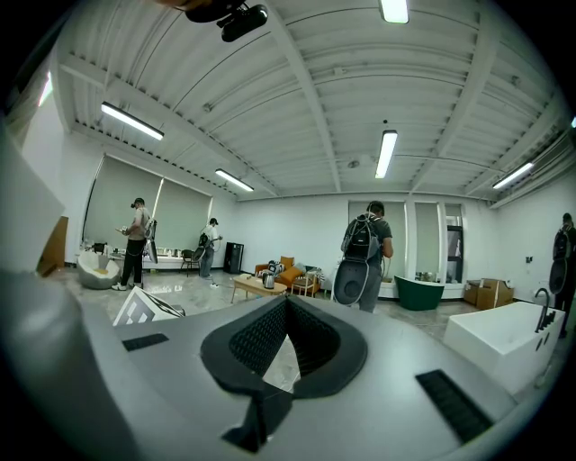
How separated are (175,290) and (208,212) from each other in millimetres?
2821

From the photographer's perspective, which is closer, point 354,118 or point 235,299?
point 354,118

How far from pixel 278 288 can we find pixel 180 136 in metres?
3.32

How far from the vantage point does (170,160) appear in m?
2.66

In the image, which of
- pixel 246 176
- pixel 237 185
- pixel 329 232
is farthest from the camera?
pixel 237 185

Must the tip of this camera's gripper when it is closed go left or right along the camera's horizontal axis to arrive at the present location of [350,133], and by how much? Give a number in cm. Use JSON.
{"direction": "right", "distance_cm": 95.2}

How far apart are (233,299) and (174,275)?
196.4 cm

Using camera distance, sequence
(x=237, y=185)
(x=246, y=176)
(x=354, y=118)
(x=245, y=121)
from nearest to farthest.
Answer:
(x=354, y=118) < (x=245, y=121) < (x=246, y=176) < (x=237, y=185)

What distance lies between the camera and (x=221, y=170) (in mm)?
2541

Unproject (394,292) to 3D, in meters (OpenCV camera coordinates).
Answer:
(2.558, 1.509, 2.650)

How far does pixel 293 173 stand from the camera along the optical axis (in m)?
3.22

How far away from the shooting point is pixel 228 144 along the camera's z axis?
2238 mm

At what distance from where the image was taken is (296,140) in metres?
2.10

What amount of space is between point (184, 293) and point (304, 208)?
11.888 feet

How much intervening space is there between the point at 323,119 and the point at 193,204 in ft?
13.72

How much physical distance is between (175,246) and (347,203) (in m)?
5.11

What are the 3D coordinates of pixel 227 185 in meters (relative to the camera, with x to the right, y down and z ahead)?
(-2.081, -1.484, 4.217)

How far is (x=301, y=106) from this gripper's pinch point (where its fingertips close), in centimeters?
212.7

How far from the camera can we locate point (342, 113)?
1.43 m

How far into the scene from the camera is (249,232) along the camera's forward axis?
467.2cm

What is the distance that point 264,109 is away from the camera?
4.890ft

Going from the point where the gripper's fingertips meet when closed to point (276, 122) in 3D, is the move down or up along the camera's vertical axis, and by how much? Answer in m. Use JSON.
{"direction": "up", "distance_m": 1.670}

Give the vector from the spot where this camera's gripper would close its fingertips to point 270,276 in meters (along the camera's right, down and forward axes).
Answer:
(-0.284, 0.671, 1.923)

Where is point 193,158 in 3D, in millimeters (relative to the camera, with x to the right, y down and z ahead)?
(-2332, -1728, 2674)

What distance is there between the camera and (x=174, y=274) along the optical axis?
9.445 ft

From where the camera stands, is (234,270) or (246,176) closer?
(246,176)

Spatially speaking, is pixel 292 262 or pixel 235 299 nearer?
pixel 235 299
